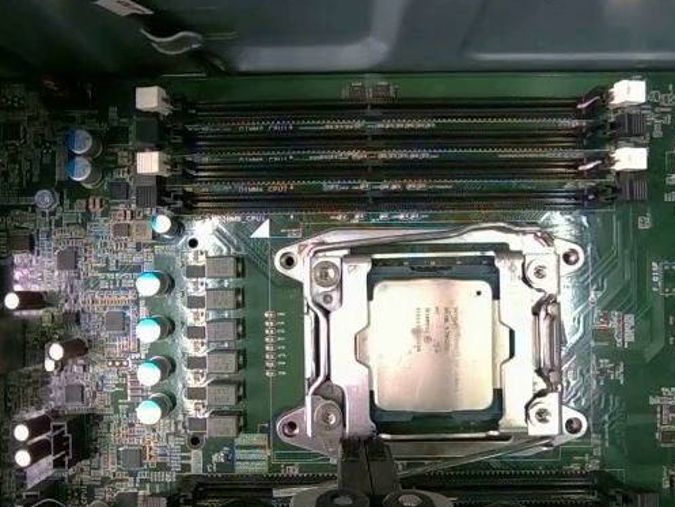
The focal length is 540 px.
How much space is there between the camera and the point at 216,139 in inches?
7.09

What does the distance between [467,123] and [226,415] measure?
12.5 cm

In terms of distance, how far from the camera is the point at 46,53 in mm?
168

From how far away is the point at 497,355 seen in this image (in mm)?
172

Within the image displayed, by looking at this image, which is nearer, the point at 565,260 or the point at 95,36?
the point at 95,36

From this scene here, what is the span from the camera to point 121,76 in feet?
0.610

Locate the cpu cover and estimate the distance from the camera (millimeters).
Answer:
[333,347], 172 millimeters

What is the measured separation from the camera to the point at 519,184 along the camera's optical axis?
0.180m

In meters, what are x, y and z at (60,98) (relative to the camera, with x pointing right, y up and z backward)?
(-0.095, 0.053, -0.184)

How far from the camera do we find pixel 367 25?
6.32 inches

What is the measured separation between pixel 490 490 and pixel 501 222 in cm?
8.8

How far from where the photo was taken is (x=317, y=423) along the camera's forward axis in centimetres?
17.1

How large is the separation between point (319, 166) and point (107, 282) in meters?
0.081

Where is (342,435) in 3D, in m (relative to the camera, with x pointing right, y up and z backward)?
(0.002, -0.058, -0.170)

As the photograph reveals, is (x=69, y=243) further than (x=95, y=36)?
Yes

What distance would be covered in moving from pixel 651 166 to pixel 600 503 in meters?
0.112

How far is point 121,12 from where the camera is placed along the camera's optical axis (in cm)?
14.5

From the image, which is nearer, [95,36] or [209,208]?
[95,36]
